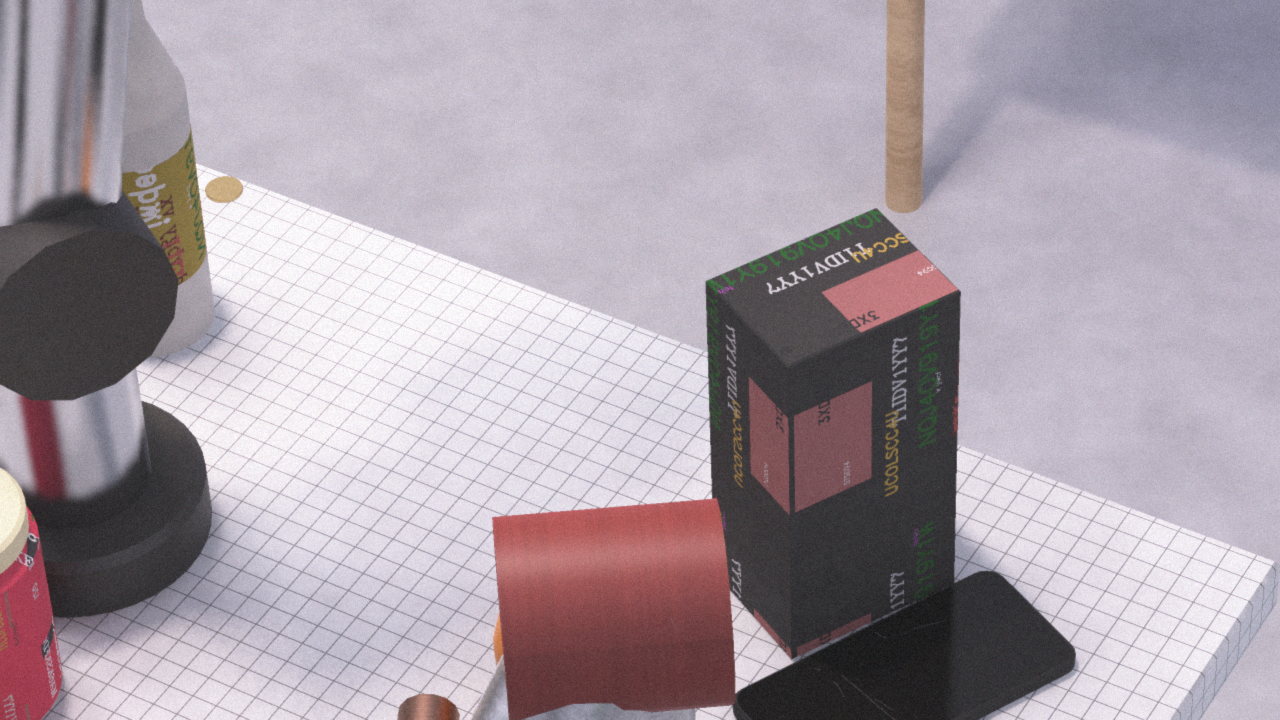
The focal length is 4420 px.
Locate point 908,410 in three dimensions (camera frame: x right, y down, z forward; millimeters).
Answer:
(114, 21, 1881)

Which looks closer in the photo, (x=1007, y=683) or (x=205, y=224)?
(x=1007, y=683)

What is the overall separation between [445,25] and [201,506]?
61.32 inches

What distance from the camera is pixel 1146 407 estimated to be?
10.359 ft

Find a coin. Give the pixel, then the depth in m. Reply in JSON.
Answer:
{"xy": [224, 189], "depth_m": 2.185}

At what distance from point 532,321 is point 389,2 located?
145.4 cm

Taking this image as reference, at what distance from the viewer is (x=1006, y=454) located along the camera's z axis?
3.127 metres

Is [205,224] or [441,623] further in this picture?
[205,224]

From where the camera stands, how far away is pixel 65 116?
1817 mm

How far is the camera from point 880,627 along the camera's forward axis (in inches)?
76.46

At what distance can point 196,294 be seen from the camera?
2.090 metres

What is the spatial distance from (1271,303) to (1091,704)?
1.359m

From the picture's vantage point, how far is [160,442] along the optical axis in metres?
2.005

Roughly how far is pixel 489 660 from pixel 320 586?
9.1 centimetres

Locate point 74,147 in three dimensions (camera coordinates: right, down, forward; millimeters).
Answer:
(-234, -88, 1830)

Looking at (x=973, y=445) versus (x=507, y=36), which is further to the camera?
(x=507, y=36)

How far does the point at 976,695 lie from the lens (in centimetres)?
191.0

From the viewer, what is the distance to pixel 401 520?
2.013 metres
